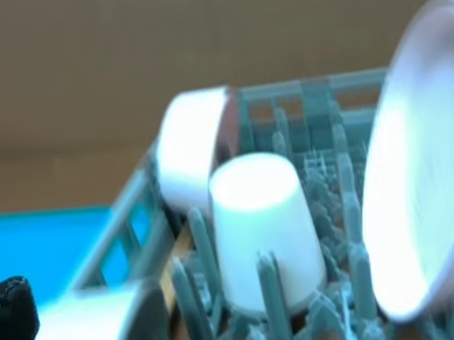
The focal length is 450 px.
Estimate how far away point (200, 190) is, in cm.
33.9
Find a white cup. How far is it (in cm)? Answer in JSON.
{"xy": [263, 221], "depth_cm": 26.5}
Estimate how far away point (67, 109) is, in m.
0.686
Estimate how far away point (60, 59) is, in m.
0.648
